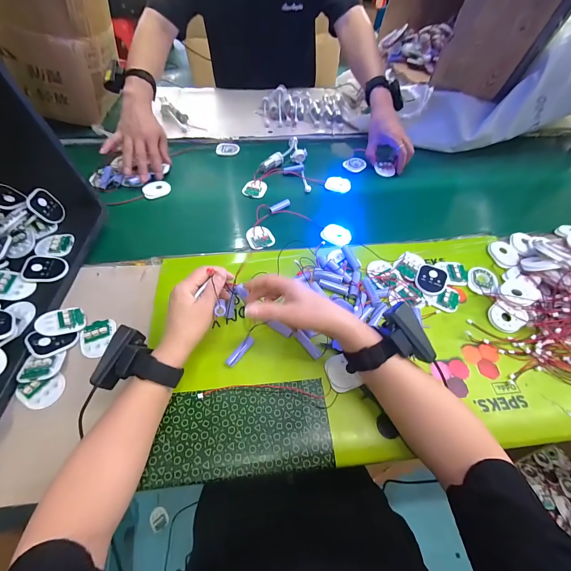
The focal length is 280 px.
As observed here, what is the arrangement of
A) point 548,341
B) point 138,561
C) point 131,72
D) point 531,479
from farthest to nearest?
point 531,479
point 138,561
point 131,72
point 548,341

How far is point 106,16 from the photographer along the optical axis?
28.69 inches

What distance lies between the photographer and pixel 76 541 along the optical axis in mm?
258

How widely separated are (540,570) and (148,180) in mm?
808

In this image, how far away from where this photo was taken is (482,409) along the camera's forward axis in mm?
372

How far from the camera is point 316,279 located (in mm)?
465

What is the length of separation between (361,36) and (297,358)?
81.1 centimetres

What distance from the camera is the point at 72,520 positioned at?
262 mm

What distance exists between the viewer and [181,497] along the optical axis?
2.969ft

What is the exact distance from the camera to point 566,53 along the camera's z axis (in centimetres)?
67.2

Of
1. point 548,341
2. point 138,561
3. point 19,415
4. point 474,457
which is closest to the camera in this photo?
point 474,457

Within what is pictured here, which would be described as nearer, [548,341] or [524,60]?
[548,341]

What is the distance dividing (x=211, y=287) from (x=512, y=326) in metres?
0.456

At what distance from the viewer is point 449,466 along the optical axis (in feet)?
0.972

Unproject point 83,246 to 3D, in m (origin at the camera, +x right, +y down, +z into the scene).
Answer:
(-0.366, -0.070, 0.505)

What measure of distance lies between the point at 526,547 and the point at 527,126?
97.1 cm

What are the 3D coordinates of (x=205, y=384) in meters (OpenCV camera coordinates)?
(-0.111, 0.138, 0.388)

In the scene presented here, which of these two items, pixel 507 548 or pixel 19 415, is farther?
pixel 19 415

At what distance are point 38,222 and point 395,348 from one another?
2.109ft

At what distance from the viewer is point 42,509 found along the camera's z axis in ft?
0.861

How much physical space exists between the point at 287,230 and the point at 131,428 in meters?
0.615

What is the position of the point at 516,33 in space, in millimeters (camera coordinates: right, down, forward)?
(530, -578, 640)

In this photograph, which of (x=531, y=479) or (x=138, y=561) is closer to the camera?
(x=138, y=561)
